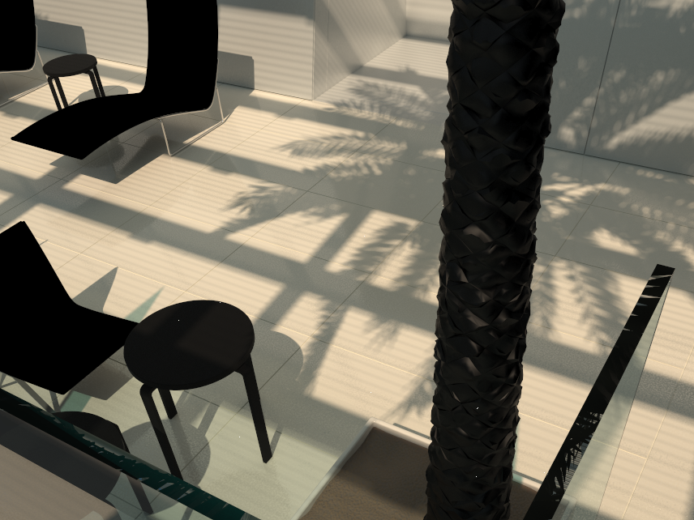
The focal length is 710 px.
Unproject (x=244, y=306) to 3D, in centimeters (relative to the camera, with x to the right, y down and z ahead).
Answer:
(-75, 34, 517)

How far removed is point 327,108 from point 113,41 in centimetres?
320

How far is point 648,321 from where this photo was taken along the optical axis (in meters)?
0.73

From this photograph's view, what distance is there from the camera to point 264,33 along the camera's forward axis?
8.14m

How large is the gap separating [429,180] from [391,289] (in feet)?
5.33

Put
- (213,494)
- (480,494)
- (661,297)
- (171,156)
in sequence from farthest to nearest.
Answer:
1. (171,156)
2. (213,494)
3. (480,494)
4. (661,297)

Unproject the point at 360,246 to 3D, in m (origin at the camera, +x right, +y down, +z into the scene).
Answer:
(0.11, -0.10, 5.71)

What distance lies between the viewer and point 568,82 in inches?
259

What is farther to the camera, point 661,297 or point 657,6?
point 657,6

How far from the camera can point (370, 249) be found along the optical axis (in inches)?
223

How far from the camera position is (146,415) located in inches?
170

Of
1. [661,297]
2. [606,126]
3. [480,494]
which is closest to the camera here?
[661,297]

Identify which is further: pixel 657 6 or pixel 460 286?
pixel 657 6

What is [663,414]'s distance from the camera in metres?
4.05

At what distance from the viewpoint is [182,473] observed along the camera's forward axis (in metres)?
3.91

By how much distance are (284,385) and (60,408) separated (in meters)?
1.44

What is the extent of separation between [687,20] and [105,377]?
5179 mm

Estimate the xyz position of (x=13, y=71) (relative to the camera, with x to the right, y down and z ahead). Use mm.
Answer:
(-3772, -2081, 8598)

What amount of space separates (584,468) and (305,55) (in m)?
7.70

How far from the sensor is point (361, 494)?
2985 mm

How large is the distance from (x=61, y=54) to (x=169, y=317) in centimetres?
716

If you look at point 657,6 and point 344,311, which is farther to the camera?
point 657,6

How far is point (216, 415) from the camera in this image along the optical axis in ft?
14.1
